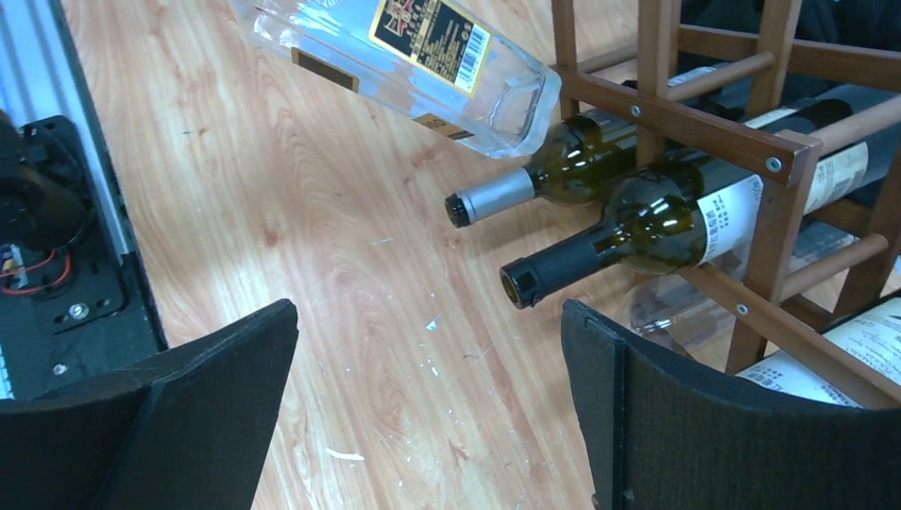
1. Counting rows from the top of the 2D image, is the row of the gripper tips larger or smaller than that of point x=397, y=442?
Smaller
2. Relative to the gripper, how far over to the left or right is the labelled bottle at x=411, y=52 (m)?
0.014m left
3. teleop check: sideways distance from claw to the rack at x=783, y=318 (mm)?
205mm right
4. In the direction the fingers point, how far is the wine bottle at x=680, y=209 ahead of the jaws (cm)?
11.4cm
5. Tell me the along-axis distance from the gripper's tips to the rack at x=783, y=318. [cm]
6.2cm
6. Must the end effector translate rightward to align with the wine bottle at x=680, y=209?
Yes
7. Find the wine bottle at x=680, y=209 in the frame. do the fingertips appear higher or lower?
Lower
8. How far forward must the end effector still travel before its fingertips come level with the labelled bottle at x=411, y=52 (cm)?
16.9cm
